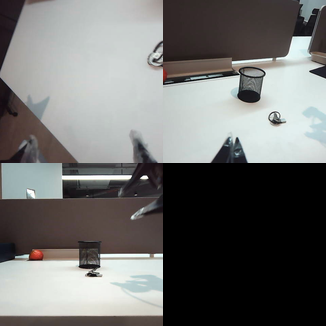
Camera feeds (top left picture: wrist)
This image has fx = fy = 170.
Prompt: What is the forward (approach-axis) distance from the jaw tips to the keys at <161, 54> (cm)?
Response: 18.4 cm

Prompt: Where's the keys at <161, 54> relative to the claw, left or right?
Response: Right

